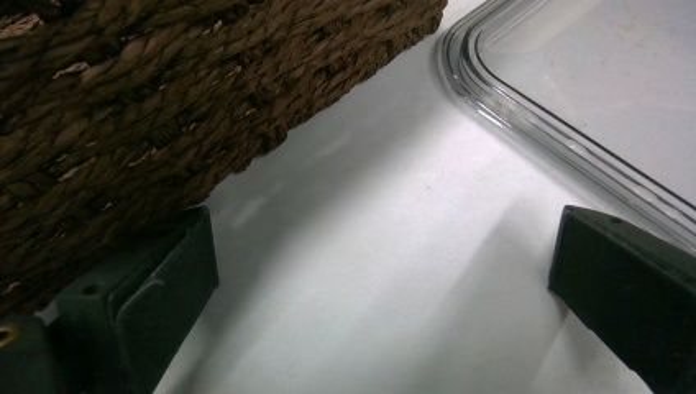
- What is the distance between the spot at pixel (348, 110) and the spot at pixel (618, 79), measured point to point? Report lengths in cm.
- 9.9 cm
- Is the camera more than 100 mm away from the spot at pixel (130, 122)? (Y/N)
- N
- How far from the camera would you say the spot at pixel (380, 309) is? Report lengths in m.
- 0.091 m
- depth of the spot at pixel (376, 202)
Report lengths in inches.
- 4.2 in
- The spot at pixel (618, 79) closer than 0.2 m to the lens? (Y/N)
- Y
